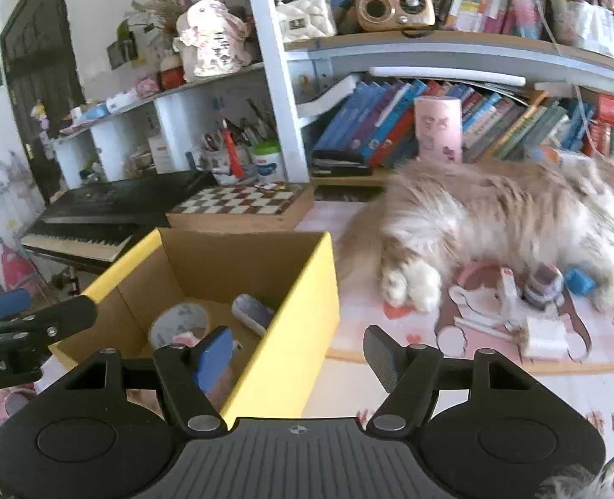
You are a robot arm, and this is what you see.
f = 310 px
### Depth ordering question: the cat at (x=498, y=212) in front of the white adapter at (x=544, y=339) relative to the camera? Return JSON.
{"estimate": false}

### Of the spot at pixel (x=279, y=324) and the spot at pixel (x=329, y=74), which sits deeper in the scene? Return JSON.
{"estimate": "spot at pixel (x=329, y=74)"}

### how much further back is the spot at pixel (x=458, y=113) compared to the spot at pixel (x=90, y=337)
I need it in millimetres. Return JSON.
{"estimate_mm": 193}

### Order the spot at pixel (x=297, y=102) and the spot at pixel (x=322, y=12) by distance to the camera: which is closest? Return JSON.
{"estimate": "spot at pixel (x=322, y=12)"}

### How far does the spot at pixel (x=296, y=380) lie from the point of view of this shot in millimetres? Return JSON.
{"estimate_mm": 240}

